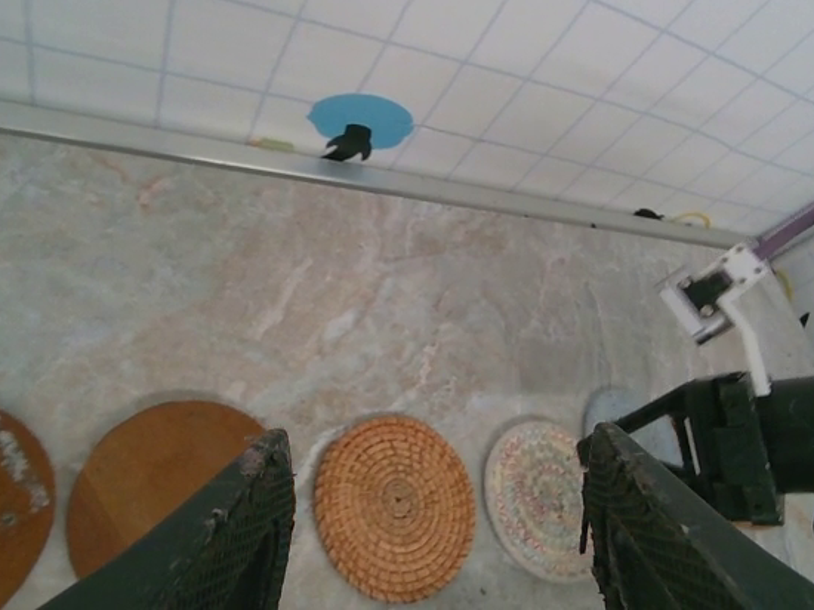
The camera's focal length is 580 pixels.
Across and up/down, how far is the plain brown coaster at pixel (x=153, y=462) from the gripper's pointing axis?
The in-plane displacement from the gripper axis to the plain brown coaster at pixel (x=153, y=462) amounts to 14.6 cm to the left and 15.8 cm down.
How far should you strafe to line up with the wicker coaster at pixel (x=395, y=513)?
Around 2.4 cm to the left.
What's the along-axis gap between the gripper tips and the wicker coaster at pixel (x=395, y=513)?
Still 16.9 cm.
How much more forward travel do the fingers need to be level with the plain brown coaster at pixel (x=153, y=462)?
It's 14.5 cm.
